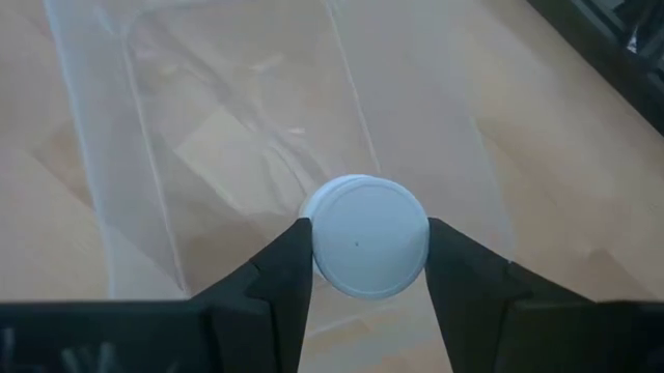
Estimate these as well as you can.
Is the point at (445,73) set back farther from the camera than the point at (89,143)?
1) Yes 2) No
1
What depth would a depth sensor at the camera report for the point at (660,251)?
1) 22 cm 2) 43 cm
1
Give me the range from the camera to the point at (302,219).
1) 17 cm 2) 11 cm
2
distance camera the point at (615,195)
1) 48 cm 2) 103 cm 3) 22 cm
3
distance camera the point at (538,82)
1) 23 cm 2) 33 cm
1
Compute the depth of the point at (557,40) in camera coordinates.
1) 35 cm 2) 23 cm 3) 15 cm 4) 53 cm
2
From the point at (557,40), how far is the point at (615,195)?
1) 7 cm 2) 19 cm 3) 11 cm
3
